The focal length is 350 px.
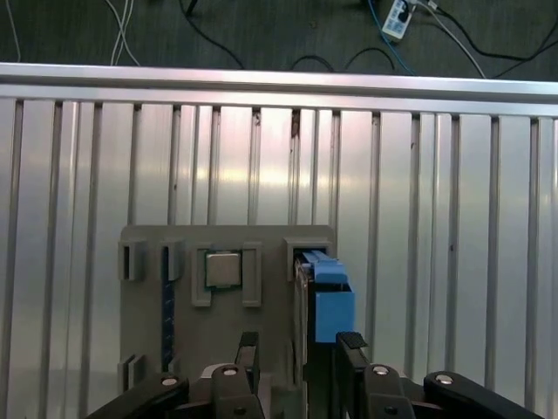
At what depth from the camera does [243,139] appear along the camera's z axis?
0.345m

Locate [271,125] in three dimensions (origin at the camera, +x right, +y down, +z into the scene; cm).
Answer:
(-0.5, -8.8, 34.5)

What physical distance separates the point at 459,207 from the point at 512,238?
0.201 ft

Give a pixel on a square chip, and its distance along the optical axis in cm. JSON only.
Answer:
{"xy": [221, 269], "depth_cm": 32.3}

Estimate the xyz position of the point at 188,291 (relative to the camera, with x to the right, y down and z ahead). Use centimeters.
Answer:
(-8.4, 7.5, 33.1)

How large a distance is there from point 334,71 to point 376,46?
172 millimetres

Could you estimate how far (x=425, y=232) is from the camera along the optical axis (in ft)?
1.122

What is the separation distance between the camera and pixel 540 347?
0.338 metres

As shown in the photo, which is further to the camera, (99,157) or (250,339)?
(99,157)

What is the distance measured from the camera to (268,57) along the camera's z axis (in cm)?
120.3

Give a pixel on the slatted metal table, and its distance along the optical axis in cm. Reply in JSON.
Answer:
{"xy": [436, 218], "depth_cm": 34.2}

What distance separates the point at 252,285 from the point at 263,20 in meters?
1.152

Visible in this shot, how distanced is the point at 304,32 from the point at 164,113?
40.58 inches

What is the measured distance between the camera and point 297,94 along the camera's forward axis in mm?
347

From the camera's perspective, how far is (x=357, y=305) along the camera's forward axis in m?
0.340

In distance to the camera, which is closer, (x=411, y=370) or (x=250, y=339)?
(x=250, y=339)

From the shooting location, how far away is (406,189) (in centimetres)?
34.3

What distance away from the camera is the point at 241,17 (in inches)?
47.46

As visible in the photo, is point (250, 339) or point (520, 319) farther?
point (520, 319)
